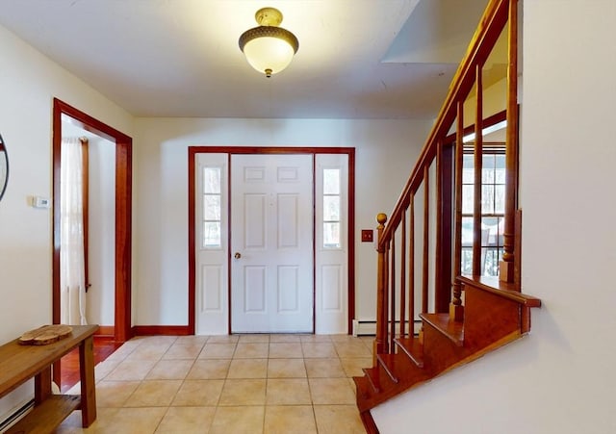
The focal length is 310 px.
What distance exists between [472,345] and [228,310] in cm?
284

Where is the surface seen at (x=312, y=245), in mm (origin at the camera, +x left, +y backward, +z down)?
(-47, -3387, 315)

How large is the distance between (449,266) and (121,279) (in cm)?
329

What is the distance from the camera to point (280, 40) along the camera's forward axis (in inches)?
62.6

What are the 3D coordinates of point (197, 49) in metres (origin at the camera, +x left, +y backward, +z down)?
(0.69, -1.94, -1.05)

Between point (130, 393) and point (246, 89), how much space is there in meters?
2.49

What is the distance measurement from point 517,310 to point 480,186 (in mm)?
391

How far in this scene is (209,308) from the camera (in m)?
3.34

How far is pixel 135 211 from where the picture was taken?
329 cm

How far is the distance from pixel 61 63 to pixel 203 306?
2.43m

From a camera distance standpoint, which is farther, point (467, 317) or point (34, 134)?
point (34, 134)

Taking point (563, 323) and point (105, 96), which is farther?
point (105, 96)

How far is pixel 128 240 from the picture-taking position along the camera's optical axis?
317 cm

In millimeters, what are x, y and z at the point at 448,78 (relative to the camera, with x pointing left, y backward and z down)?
(-1083, -2398, -1072)

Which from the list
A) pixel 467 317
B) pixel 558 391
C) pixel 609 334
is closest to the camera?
pixel 609 334

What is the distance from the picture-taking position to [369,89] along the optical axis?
260cm

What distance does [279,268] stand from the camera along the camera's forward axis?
11.1ft

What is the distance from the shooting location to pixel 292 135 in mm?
3365

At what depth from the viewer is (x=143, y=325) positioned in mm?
3312

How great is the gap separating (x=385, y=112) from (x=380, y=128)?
0.86 feet

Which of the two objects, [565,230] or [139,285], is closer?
[565,230]

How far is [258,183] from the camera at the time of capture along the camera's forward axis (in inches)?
132

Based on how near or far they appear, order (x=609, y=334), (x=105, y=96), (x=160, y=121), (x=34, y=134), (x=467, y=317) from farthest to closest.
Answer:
(x=160, y=121) > (x=105, y=96) > (x=34, y=134) > (x=467, y=317) > (x=609, y=334)
